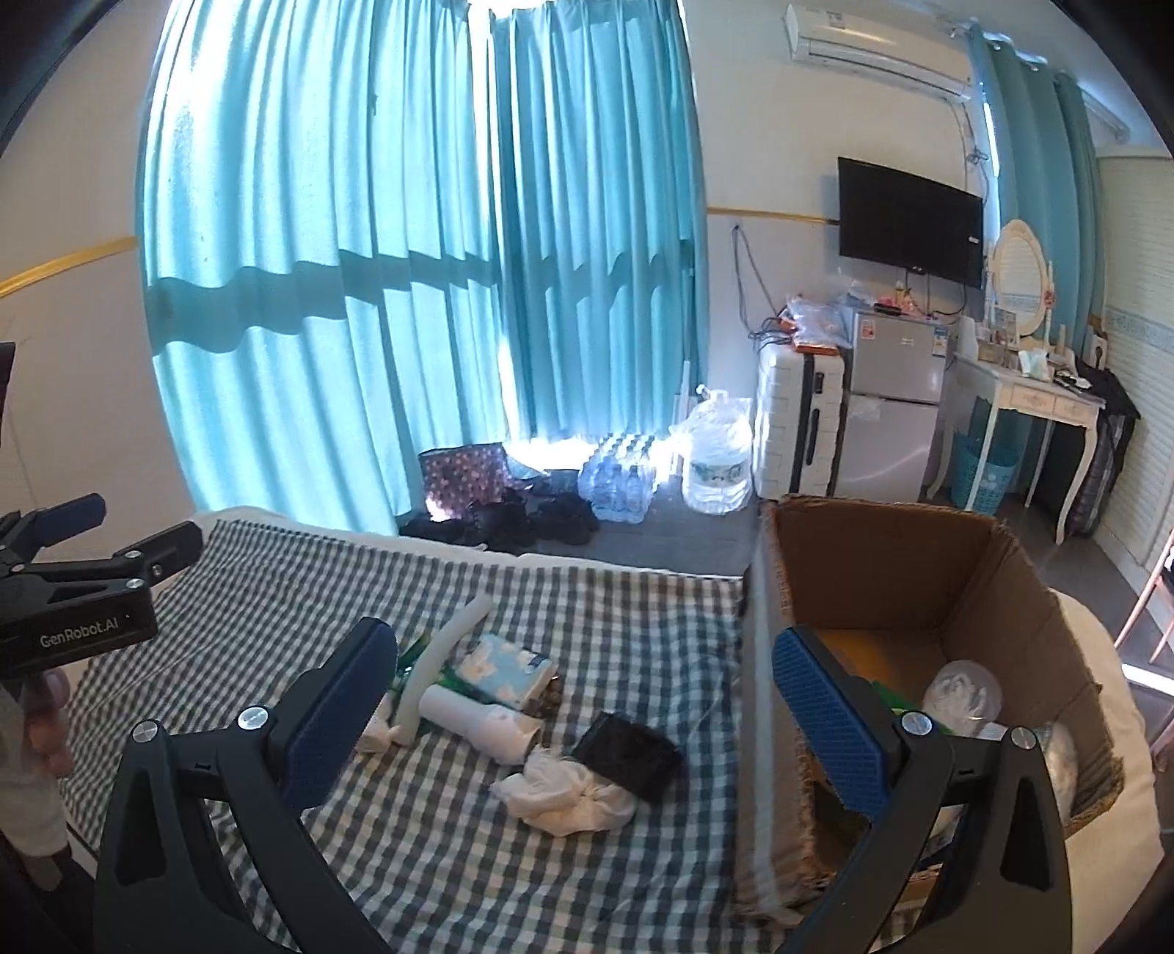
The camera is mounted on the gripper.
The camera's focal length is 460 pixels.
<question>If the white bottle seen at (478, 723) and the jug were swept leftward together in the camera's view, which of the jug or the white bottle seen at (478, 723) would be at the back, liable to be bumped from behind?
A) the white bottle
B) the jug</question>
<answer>B) the jug</answer>
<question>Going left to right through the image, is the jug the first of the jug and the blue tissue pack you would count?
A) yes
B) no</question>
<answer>B) no</answer>
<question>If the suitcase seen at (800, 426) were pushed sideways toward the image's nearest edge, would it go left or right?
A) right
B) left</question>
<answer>A) right</answer>
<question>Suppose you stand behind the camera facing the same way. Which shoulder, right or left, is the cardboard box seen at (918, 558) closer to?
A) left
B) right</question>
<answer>B) right</answer>
